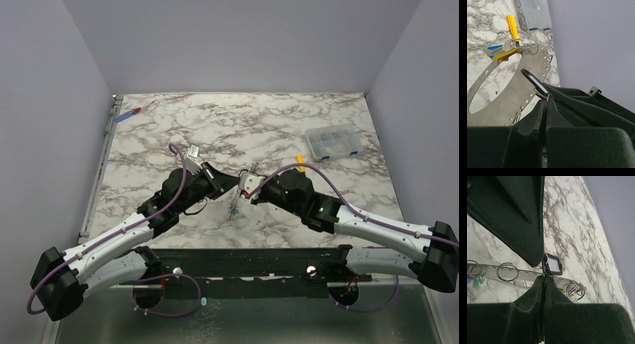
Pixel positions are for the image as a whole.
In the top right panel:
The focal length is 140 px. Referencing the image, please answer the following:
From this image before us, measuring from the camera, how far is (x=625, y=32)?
0.632m

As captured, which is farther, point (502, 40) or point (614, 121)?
point (502, 40)

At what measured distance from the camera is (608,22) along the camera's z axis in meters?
0.657

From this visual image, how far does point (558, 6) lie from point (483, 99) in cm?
64.6

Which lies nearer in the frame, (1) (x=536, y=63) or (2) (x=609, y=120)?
(2) (x=609, y=120)

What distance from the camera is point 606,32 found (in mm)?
666

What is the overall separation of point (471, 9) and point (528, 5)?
0.708 ft

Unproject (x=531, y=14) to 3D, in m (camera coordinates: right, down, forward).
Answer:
(-0.071, -0.247, 0.492)

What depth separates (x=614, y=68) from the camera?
0.678m

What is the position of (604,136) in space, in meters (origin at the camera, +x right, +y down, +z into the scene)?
(0.013, 0.012, 0.032)

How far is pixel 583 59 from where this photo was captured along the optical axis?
0.732 meters

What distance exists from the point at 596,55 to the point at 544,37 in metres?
0.279

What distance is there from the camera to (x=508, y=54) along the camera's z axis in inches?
8.18

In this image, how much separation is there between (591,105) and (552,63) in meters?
0.567

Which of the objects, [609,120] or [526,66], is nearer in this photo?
[609,120]

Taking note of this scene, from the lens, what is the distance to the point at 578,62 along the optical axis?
0.746 metres

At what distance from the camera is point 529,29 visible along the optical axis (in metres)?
0.507

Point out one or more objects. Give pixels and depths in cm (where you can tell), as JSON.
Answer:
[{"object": "keyring", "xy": [515, 99]}, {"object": "keys", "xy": [504, 53], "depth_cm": 20.2}, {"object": "yellow screwdriver", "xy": [513, 27], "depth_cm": 43.3}, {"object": "black fob", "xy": [532, 79], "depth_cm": 17.1}]
